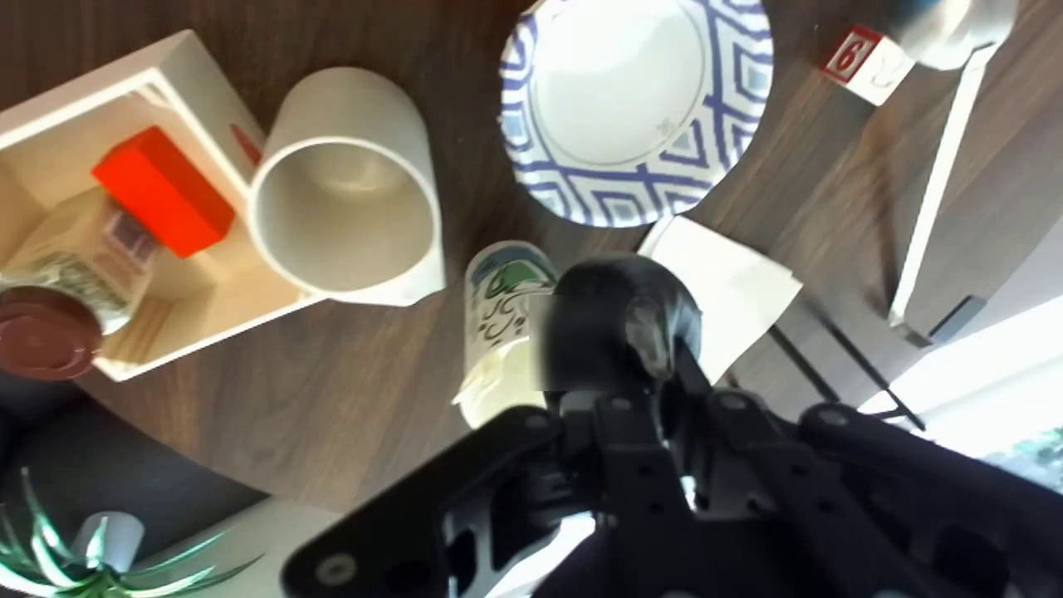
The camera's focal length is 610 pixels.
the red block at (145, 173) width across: 38 mm
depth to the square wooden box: 365 mm
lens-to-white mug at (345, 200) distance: 338 mm
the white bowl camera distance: 340 mm
